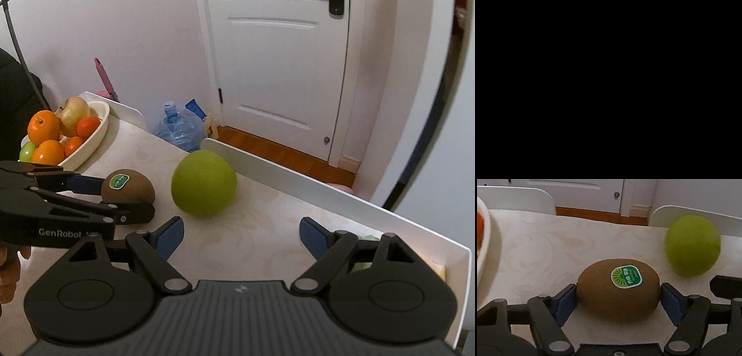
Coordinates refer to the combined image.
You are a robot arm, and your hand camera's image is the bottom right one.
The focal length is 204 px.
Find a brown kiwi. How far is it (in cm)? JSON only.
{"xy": [618, 290], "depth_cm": 12.9}
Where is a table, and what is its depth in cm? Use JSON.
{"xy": [535, 243], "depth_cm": 19.4}
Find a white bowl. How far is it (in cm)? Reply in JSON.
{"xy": [483, 243], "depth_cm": 14.8}
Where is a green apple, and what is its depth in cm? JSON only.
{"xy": [692, 245], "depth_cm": 16.2}
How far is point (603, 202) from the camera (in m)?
1.301
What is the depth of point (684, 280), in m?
0.186
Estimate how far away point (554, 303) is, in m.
0.106
